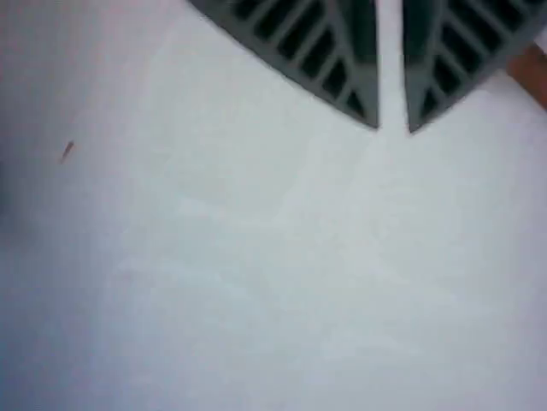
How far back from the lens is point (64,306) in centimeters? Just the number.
20.8
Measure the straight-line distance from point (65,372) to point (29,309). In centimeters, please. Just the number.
3.9
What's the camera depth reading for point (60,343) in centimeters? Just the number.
20.6
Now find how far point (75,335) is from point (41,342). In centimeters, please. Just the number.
1.7
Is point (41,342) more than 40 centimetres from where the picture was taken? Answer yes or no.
No
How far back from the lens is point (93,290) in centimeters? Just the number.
21.1
